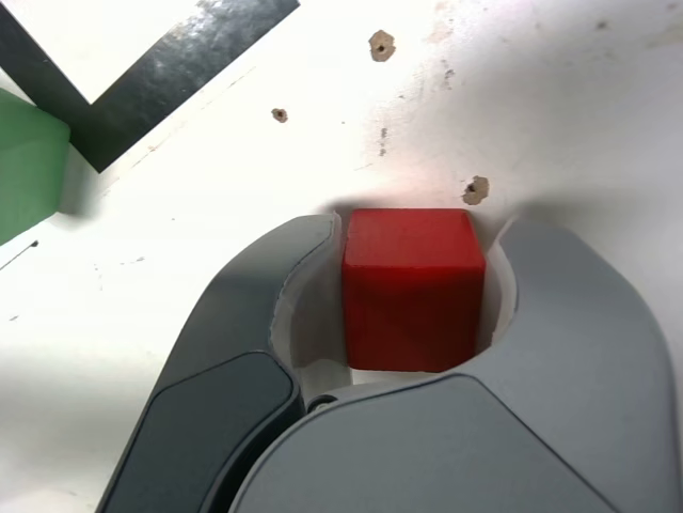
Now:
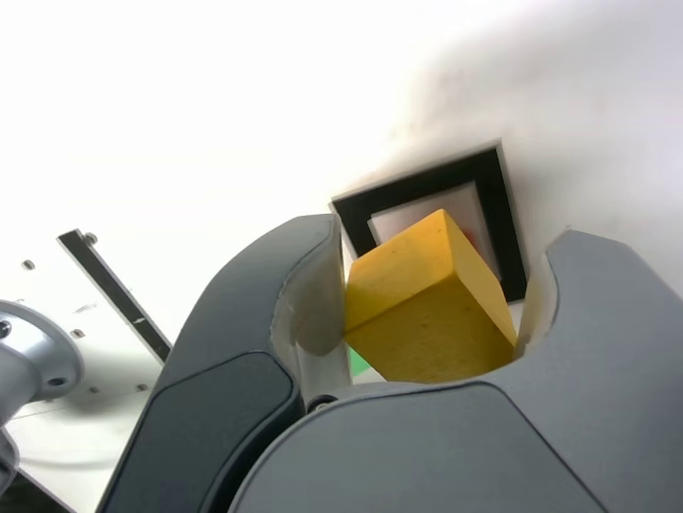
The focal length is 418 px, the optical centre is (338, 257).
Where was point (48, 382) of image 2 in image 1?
out of view
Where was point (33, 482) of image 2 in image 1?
out of view
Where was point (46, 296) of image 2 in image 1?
out of view
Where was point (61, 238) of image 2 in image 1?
out of view
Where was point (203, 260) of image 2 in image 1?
out of view
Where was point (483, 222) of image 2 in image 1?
out of view
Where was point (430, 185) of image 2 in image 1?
out of view
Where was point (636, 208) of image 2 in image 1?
out of view
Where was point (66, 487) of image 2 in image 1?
out of view
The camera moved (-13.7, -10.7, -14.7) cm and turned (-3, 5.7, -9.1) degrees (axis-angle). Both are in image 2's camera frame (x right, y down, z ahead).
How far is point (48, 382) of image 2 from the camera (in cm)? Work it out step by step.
Match in image 1: out of view, so can't triangulate
Estimated depth ≈ 34.5 cm
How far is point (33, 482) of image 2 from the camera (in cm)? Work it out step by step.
Match in image 1: out of view, so can't triangulate
Estimated depth ≈ 48.4 cm
